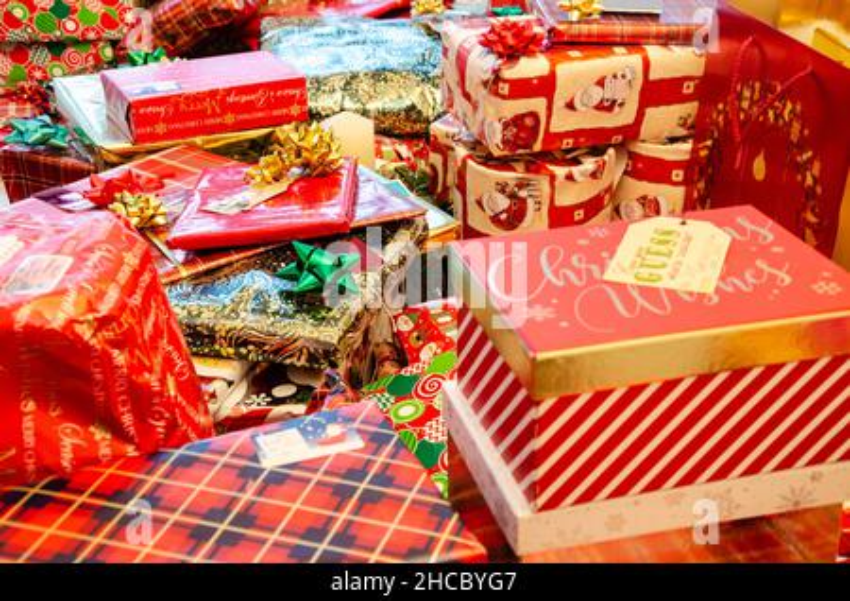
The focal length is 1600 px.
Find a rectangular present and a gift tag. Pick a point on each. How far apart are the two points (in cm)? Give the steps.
Rectangular present: pixel (569, 93), depth ≈ 180.8 cm
Gift tag: pixel (671, 256), depth ≈ 126.4 cm
Gap in the image plane ≈ 20.1 cm
Depth gap = 180.8 - 126.4 = 54.4 cm
Straight-line distance = √(gap in the image plane² + depth gap²) = √(20.1² + 54.4²) = 58.0 cm
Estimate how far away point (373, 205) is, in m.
1.756
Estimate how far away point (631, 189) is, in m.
1.936
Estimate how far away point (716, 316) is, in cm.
120.0
